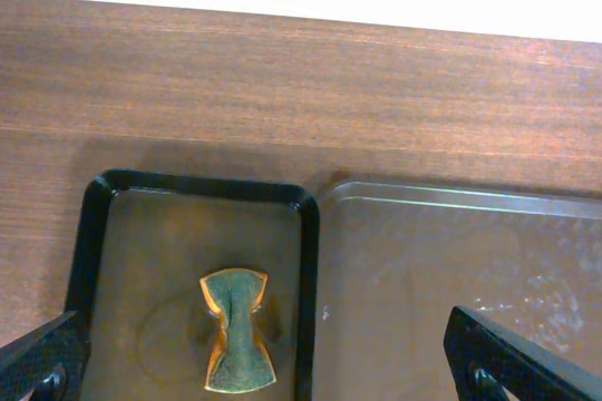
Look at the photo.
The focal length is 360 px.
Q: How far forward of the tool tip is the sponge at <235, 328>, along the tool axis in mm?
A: ~138 millimetres
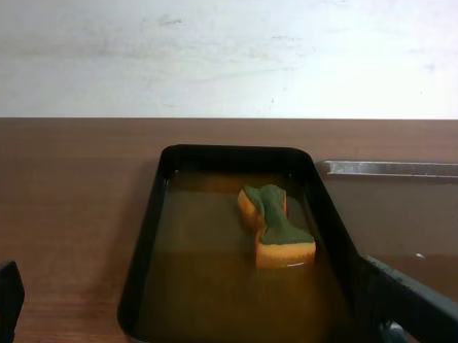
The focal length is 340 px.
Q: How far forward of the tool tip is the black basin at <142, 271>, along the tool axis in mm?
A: ~154 millimetres
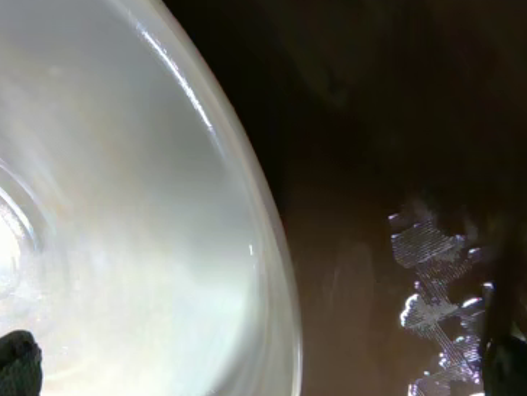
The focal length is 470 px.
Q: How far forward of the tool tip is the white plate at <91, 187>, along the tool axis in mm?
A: ~31 millimetres
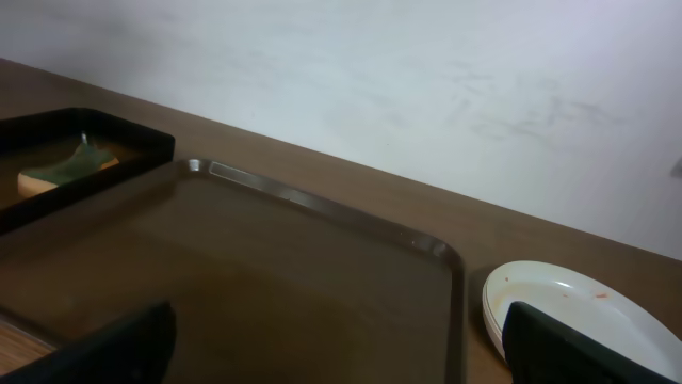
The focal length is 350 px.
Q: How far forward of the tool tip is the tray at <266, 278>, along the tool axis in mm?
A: ~206 millimetres
